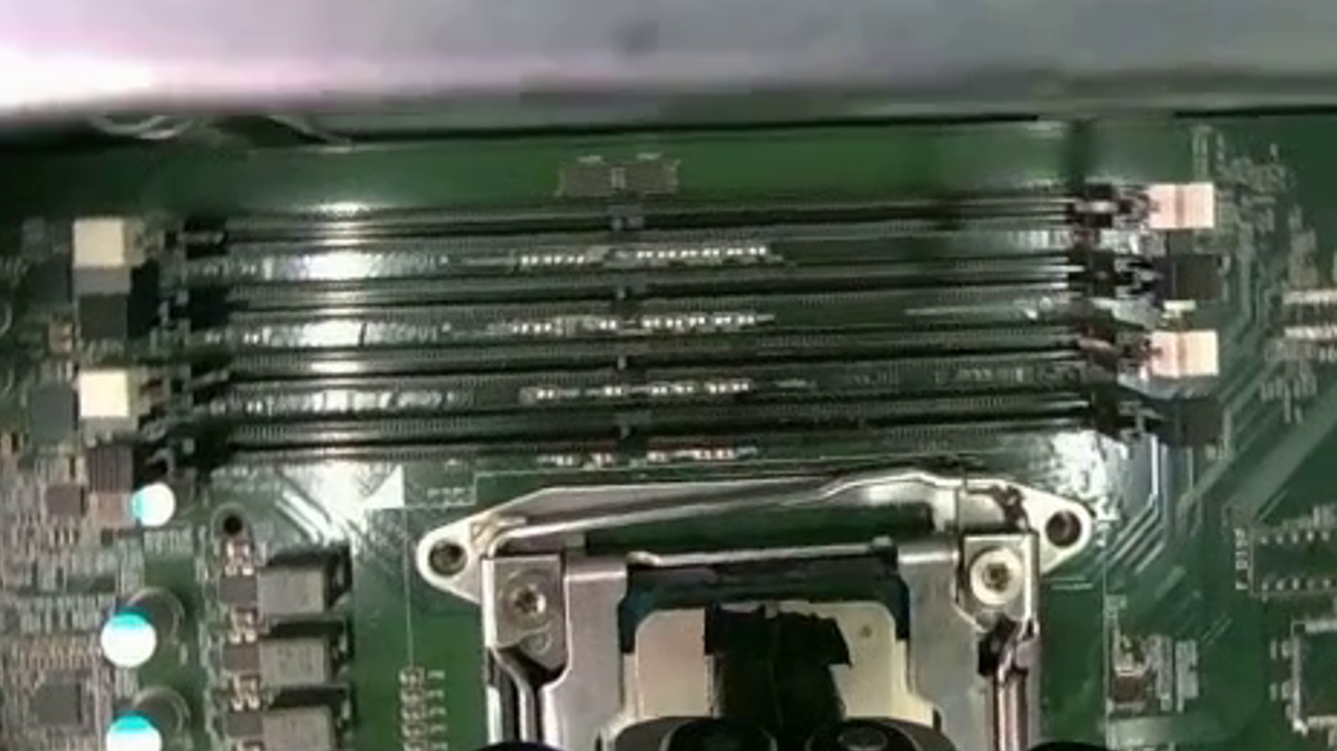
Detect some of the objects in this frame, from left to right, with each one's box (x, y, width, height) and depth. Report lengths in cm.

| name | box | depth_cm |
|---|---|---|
| cylindrical capacitor | [101, 586, 84, 84] | 16.5 |
| black RAM slot | [179, 396, 913, 63] | 17.5 |
| black RAM slot | [199, 350, 887, 72] | 17.6 |
| silver screw | [505, 578, 47, 49] | 17.1 |
| silver screw | [967, 549, 55, 58] | 17.4 |

